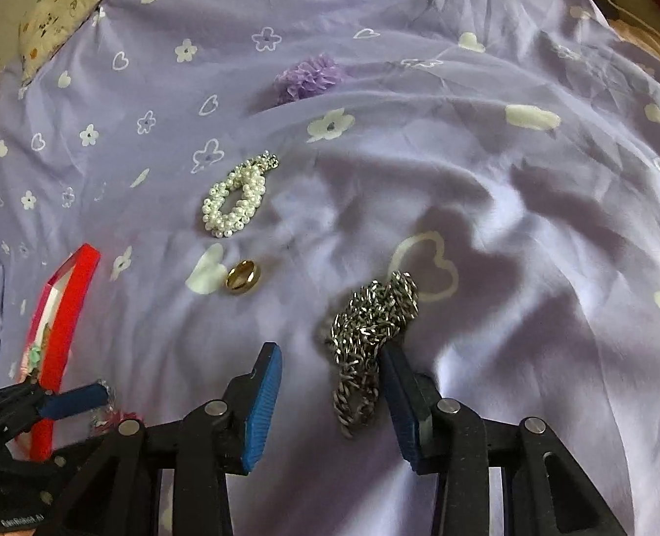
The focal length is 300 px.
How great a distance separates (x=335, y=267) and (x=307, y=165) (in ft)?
0.280

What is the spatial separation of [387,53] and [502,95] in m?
0.186

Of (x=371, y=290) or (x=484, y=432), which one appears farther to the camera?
(x=371, y=290)

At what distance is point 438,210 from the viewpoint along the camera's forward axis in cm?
14.0

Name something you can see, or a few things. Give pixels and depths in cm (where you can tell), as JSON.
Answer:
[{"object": "pearl bracelet", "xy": [238, 201]}, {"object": "gold ring", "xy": [244, 276]}, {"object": "purple scrunchie", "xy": [307, 76], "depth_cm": 25.5}, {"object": "steel chain", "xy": [370, 344]}]

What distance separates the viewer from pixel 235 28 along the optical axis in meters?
0.337

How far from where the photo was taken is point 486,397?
0.089 meters

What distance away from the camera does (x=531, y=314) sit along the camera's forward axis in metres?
0.092

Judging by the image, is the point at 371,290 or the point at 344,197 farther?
the point at 344,197

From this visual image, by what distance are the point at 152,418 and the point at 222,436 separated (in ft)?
0.369

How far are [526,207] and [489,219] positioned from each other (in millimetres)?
28

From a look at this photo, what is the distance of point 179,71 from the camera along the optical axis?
0.378 metres

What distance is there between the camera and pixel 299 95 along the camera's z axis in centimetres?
26.8

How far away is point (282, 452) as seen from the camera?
0.106 metres

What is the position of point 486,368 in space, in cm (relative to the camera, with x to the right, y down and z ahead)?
(5.5, 3.5, 9.2)

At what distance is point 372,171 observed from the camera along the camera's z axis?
170 millimetres

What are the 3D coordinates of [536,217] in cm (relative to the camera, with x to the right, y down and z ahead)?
(10.0, -2.5, 12.0)

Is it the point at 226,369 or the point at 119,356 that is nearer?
the point at 226,369
